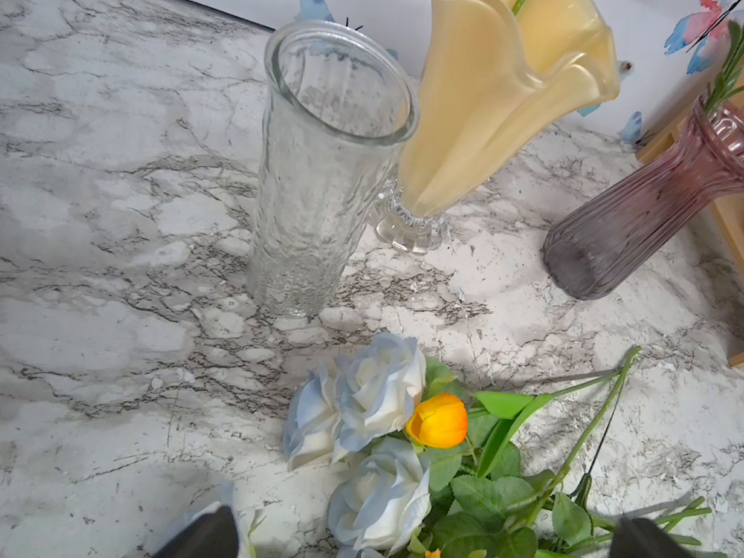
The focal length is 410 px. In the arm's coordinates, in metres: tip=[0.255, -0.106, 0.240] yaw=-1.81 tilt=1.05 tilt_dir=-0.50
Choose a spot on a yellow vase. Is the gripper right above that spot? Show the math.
Yellow vase: pixel (527, 66)
Spot straight below the gripper: (283, 549)
Offset right in the image ≈ 0.065 m
Offset up in the image ≈ 0.218 m
Image right, in the arm's axes = (cos(yaw), sin(yaw)) = (cos(-1.81), sin(-1.81)) = (-0.237, -0.972)
Image up, in the arm's axes = (-sin(yaw), cos(yaw)) = (0.972, -0.237)
Move = offset right × image right + offset up × image up = 0.065 × (-0.237, -0.972) + 0.218 × (0.972, -0.237) = (0.196, -0.115) m
Goal = tip + move = (0.255, -0.106) + (0.196, -0.115) = (0.451, -0.221) m
Length of the move = √(0.196² + (-0.115)²) = 0.227 m
Lined up (within 0.02 m)? 0.227 ≥ 0.02, so no
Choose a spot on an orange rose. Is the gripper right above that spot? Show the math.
Orange rose: pixel (439, 424)
Spot straight below the gripper: (283, 549)
Offset right in the image ≈ 0.069 m
Offset up in the image ≈ 0.061 m
Image right, in the arm's axes = (cos(yaw), sin(yaw)) = (cos(-1.81), sin(-1.81)) = (-0.237, -0.972)
Image up, in the arm's axes = (-sin(yaw), cos(yaw)) = (0.972, -0.237)
Move = offset right × image right + offset up × image up = 0.069 × (-0.237, -0.972) + 0.061 × (0.972, -0.237) = (0.043, -0.082) m
Goal = tip + move = (0.255, -0.106) + (0.043, -0.082) = (0.298, -0.188) m
Length of the move = √(0.043² + (-0.082)²) = 0.093 m
Lined up (within 0.02 m)? 0.093 ≥ 0.02, so no
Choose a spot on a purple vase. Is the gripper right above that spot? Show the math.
Purple vase: pixel (721, 157)
Spot straight below the gripper: (283, 549)
Offset right in the image ≈ 0.264 m
Offset up in the image ≈ 0.251 m
Image right, in the arm's axes = (cos(yaw), sin(yaw)) = (cos(-1.81), sin(-1.81)) = (-0.237, -0.972)
Image up, in the arm's axes = (-sin(yaw), cos(yaw)) = (0.972, -0.237)
Move = offset right × image right + offset up × image up = 0.264 × (-0.237, -0.972) + 0.251 × (0.972, -0.237) = (0.181, -0.316) m
Goal = tip + move = (0.255, -0.106) + (0.181, -0.316) = (0.436, -0.422) m
Length of the move = √(0.181² + (-0.316)²) = 0.364 m
Lined up (within 0.02 m)? 0.364 ≥ 0.02, so no
